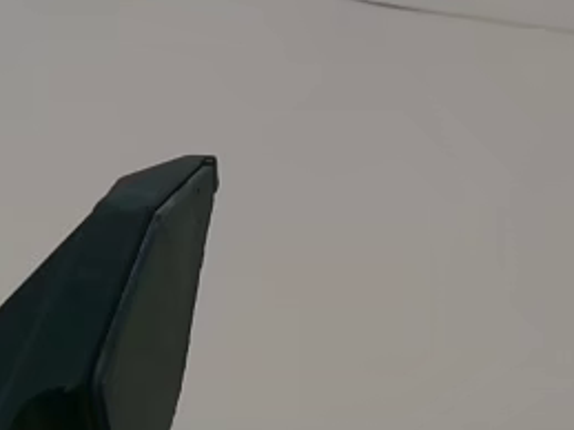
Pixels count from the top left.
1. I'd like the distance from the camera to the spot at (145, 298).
10 cm
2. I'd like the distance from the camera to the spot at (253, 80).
37 cm
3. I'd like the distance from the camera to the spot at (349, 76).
37 cm
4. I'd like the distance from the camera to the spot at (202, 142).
33 cm
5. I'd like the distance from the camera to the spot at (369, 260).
26 cm
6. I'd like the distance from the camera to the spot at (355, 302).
25 cm
